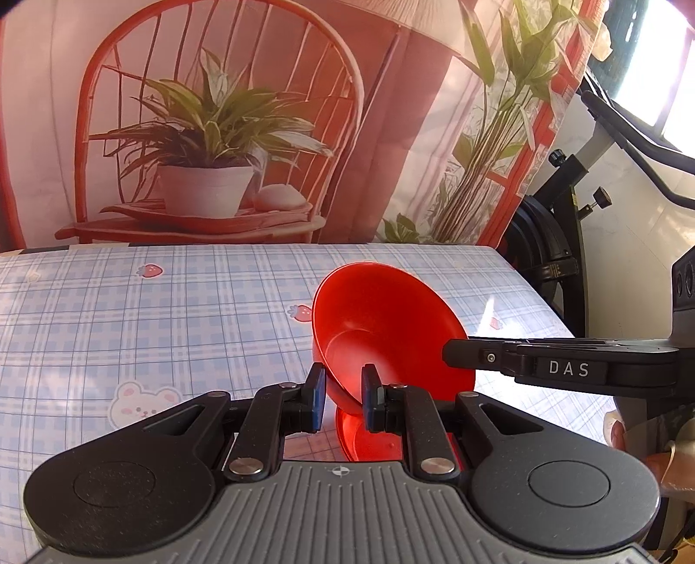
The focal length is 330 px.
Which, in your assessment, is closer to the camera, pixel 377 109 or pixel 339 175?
pixel 377 109

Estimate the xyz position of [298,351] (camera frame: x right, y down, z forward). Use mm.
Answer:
(-42, 56, 310)

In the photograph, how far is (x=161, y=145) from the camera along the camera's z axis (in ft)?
1.16

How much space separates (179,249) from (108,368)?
0.617ft

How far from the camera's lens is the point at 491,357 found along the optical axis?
0.568ft

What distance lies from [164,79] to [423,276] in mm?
446

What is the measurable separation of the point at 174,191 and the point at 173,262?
0.13m

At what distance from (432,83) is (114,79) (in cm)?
45.8

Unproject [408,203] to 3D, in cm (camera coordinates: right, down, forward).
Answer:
(13.1, -17.7, 61.2)

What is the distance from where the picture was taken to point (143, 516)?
1.54 inches

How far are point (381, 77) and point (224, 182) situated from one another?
277mm

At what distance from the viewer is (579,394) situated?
1.218 ft

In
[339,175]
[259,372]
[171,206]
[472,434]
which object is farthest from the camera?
[339,175]

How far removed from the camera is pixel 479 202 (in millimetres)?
659

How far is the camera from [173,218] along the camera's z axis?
17.26 inches

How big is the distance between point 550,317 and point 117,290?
647 millimetres

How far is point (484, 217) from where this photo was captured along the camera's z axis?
2.287ft

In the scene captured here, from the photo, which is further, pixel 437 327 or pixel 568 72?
pixel 568 72

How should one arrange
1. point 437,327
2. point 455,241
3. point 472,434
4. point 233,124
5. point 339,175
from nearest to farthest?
1. point 472,434
2. point 437,327
3. point 233,124
4. point 339,175
5. point 455,241

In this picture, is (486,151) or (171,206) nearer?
(171,206)

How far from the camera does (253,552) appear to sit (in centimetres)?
3.7

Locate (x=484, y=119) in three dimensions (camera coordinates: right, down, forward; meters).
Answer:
(0.270, -0.328, 0.506)

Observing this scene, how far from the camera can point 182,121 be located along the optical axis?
0.34m
